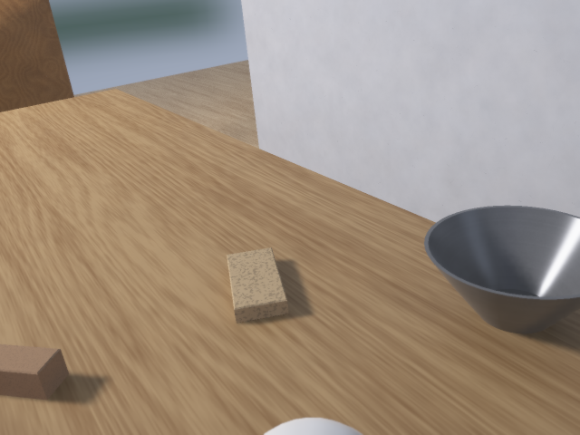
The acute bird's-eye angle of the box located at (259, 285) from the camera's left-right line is 80 deg.
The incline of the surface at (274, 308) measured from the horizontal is 90 deg.
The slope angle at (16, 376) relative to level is 88 deg.
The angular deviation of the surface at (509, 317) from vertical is 36 deg.
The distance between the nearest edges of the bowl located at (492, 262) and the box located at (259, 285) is 9.8 centimetres.
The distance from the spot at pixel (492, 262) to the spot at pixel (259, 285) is 16.3 centimetres.
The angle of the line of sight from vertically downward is 64 deg.
